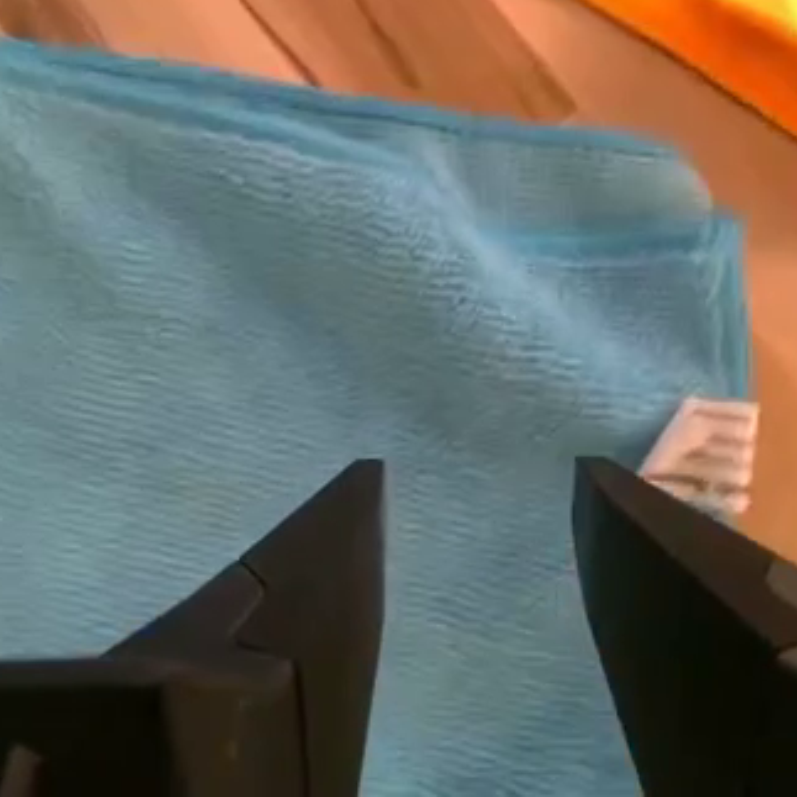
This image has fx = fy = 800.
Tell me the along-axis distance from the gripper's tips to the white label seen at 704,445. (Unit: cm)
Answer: 4.9 cm.
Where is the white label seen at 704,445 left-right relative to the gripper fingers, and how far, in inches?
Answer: Right 1.9 in.
